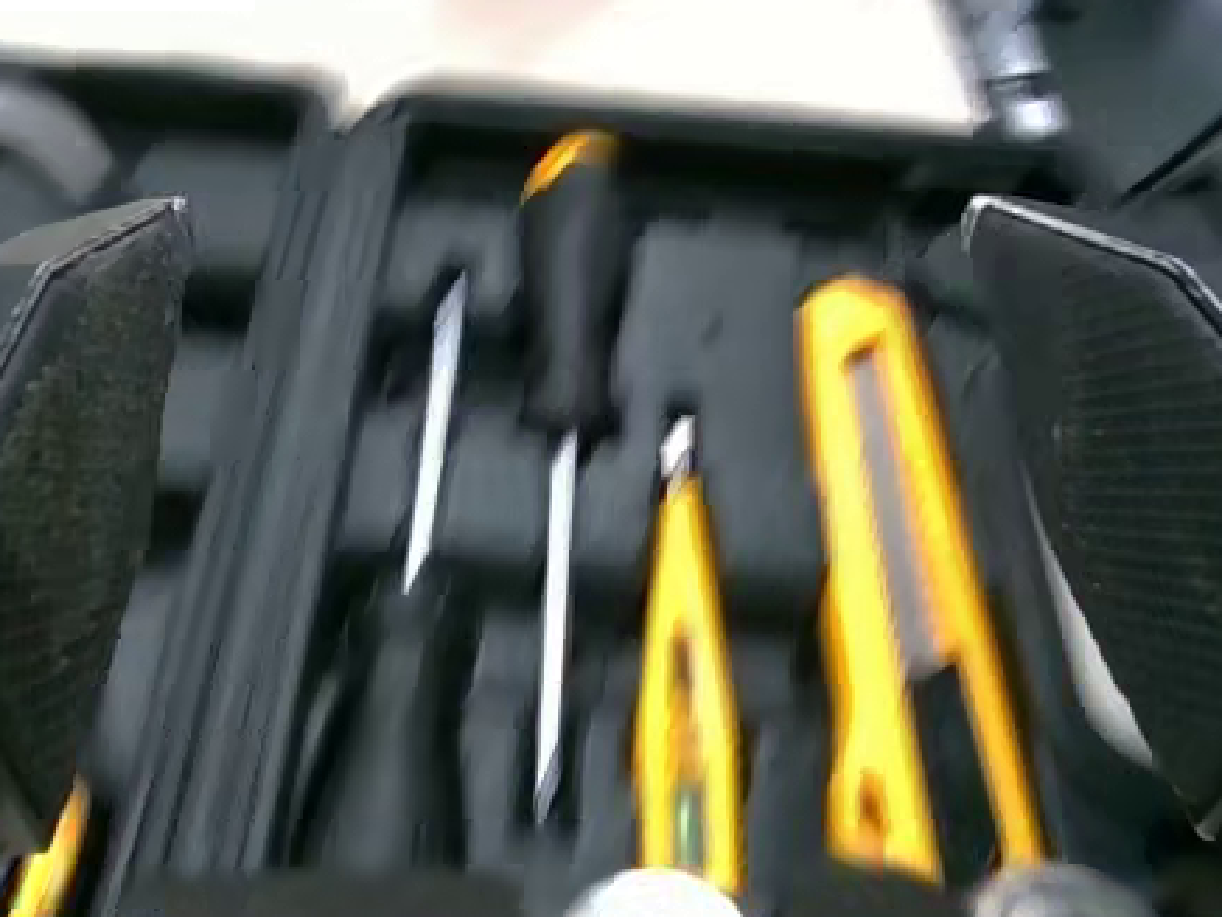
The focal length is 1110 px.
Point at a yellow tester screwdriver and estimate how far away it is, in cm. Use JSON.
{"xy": [688, 738], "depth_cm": 18.0}
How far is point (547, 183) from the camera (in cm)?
25.8
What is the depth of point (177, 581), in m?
0.19
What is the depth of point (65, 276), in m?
0.07
